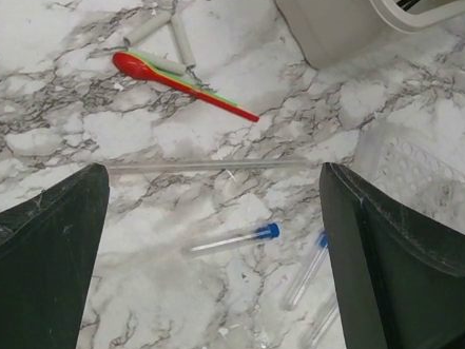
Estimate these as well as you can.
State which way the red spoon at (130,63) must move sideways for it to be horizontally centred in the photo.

right

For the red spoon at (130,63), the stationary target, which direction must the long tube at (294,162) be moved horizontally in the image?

left

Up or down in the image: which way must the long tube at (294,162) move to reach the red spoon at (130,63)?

up

